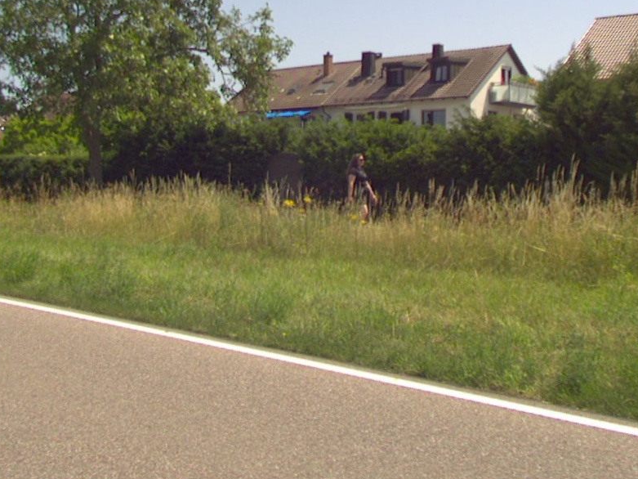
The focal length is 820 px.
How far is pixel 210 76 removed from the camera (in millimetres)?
22758

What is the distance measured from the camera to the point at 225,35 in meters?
24.2

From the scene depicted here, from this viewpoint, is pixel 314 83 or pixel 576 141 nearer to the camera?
pixel 576 141

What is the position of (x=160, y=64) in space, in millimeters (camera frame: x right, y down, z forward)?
(-4639, -4951, 23199)

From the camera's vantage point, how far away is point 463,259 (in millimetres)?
10331

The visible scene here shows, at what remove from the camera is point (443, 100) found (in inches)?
2063

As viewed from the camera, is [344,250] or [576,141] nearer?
[344,250]

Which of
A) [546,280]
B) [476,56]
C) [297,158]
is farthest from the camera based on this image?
[476,56]

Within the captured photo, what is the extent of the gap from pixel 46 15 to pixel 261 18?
6.30m

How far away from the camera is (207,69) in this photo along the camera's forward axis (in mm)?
25482

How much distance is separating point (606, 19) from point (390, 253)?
43.6 meters

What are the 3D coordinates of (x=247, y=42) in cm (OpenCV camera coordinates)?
(-215, -574, 2398)

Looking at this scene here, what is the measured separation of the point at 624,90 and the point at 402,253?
27.7 ft

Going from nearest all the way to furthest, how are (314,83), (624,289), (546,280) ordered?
1. (624,289)
2. (546,280)
3. (314,83)

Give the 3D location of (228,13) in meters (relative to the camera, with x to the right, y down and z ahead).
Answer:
(-2.72, -6.56, 23.76)

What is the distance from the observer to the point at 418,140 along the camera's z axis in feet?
64.2

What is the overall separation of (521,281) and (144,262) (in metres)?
4.93

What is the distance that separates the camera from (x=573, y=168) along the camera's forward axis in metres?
17.2

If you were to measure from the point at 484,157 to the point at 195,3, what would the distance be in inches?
369

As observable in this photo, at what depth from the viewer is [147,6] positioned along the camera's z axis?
935 inches

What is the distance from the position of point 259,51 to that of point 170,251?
12.3 metres

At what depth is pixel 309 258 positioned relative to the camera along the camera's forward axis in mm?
11477

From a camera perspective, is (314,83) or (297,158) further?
(314,83)
